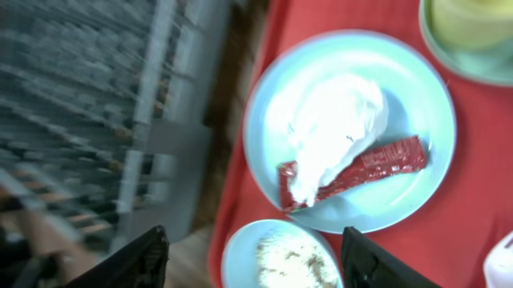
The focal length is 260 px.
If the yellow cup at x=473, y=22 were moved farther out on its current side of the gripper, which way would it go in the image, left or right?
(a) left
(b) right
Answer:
(b) right
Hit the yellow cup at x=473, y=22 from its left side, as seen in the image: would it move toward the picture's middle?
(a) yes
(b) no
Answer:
(b) no
